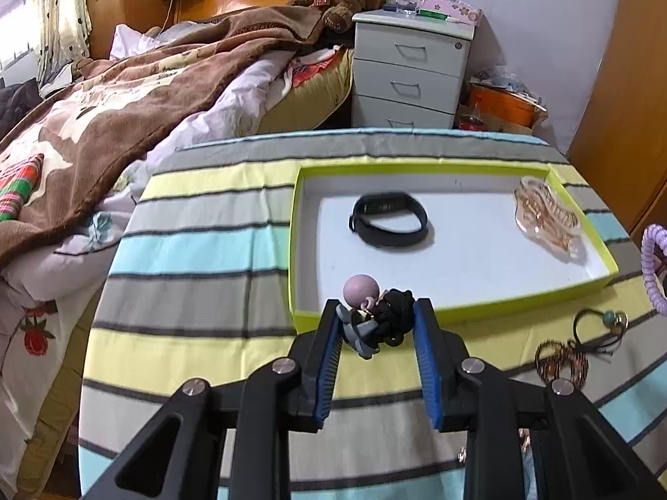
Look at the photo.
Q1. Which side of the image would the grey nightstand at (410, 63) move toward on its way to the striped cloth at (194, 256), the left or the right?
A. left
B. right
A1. A.

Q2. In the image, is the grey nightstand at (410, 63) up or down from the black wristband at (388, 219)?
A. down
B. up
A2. B.

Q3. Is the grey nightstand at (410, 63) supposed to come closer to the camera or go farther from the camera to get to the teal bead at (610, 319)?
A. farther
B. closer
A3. B.

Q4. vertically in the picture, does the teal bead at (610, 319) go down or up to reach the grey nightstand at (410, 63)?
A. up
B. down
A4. A.

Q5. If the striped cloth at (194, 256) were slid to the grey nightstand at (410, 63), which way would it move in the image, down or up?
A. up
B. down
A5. A.

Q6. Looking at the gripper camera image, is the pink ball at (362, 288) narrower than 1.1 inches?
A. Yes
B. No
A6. A.

